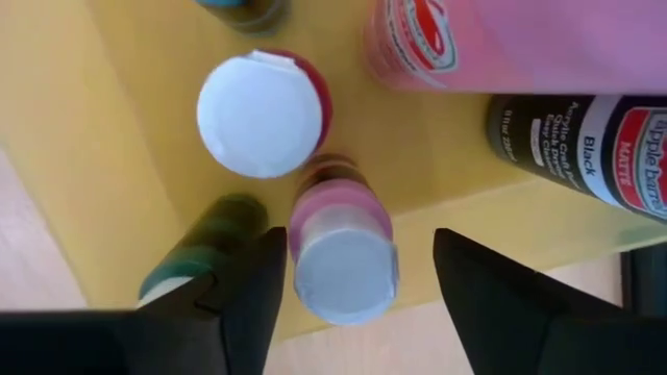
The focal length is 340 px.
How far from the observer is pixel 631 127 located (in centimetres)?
8.9

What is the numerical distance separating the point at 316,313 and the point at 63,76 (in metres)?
0.171

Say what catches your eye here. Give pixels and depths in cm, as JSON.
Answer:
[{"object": "translucent yellow tray", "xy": [126, 156], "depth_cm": 17.4}, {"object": "small pink bottle", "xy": [344, 259], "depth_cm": 8.2}, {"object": "green bottle", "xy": [203, 250], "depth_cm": 11.9}, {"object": "white cap", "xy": [261, 113], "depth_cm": 7.4}]

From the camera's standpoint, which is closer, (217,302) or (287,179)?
(217,302)

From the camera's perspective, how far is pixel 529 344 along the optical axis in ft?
0.206

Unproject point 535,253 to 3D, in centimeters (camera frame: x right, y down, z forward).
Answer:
(12.0, 4.1, 19.8)

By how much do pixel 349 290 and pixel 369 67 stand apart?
111mm

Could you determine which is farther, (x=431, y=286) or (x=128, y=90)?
(x=431, y=286)

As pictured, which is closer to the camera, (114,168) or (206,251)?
(206,251)

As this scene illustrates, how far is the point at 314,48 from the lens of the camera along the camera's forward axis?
163 mm

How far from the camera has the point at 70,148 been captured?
0.172 metres

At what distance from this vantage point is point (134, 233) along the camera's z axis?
0.608 ft

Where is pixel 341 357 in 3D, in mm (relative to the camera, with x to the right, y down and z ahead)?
(6, 109, 213)

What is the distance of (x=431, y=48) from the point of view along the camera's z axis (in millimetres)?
76

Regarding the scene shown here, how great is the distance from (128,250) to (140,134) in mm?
66

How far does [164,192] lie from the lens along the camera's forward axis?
0.180 m

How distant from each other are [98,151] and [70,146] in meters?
0.014

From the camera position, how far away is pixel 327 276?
0.083 m
